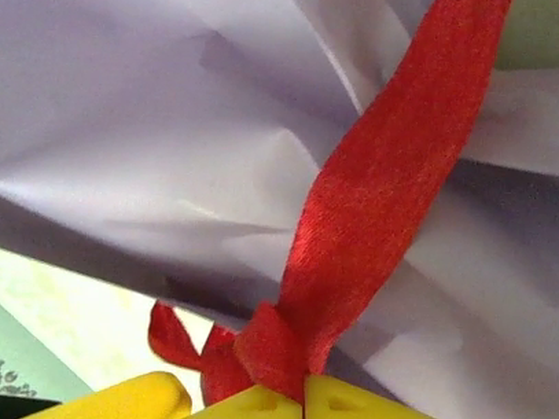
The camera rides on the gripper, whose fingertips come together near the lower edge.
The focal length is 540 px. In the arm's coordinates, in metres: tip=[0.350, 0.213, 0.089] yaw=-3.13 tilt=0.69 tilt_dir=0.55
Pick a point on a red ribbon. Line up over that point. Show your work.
Red ribbon: at (374, 190)
Going straight down, the gripper lands at: (353, 329)
Gap right in the image: about -0.002 m
Gap up in the image: about 0.033 m
Image right, in the arm's axes = (cos(yaw), sin(yaw)) = (cos(-3.13), sin(-3.13)) = (-1.000, -0.012)
Image up, in the arm's axes = (-sin(yaw), cos(yaw)) = (0.012, -1.000)
Move = gap right * image right + gap up * image up = -0.002 * (-1.000, -0.012) + 0.033 * (0.012, -1.000) = (0.002, -0.033) m
New position = tip + move = (0.350, 0.213) + (0.002, -0.033) = (0.352, 0.180) m
Length of the move = sqrt(0.002^2 + (-0.033)^2) = 0.033 m
Lined up before moving (within 0.02 m)? 0.033 >= 0.02, so no
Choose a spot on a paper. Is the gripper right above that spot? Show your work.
Paper: at (91, 50)
Going straight down, the gripper lands at: (353, 329)
Gap right in the image: about -0.084 m
Gap up in the image: about 0.025 m
Image right, in the arm's axes = (cos(yaw), sin(yaw)) = (cos(-3.13), sin(-3.13)) = (-1.000, -0.012)
Image up, in the arm's axes = (-sin(yaw), cos(yaw)) = (0.012, -1.000)
Move = gap right * image right + gap up * image up = -0.084 * (-1.000, -0.012) + 0.025 * (0.012, -1.000) = (0.084, -0.024) m
New position = tip + move = (0.350, 0.213) + (0.084, -0.024) = (0.434, 0.189) m
Length of the move = sqrt(0.084^2 + (-0.024)^2) = 0.087 m
Lined up (within 0.02 m)? 0.087 >= 0.02, so no
